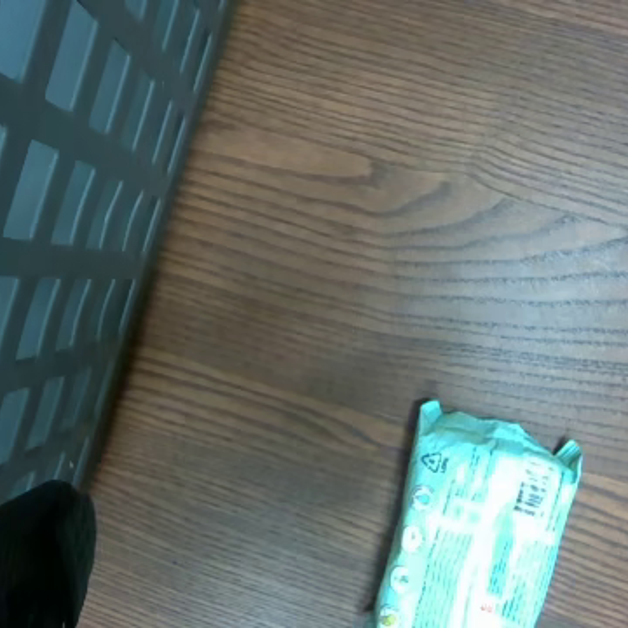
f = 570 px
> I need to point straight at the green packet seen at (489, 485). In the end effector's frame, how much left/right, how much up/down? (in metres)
right: 0.062 m; down: 0.112 m
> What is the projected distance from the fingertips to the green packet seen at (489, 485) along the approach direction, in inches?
around 5.0 in
